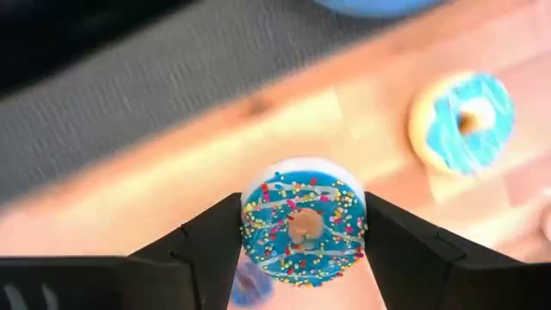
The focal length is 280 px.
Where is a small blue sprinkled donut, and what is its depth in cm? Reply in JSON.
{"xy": [303, 202], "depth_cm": 8.8}
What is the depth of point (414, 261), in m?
0.069
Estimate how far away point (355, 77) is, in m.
0.218
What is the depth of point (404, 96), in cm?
22.6
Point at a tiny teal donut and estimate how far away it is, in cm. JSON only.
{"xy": [467, 151], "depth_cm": 21.2}
